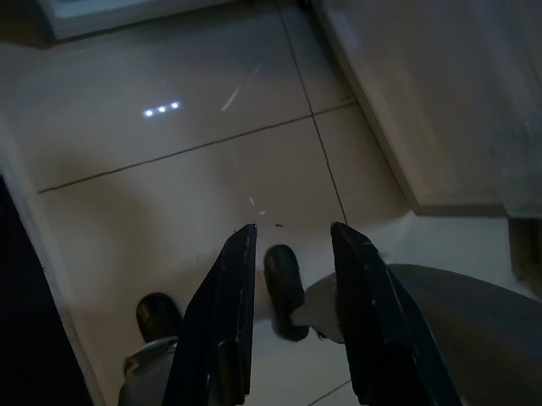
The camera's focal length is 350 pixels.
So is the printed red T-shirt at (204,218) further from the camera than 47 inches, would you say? The camera can't see the printed red T-shirt from here.
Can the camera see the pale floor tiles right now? yep
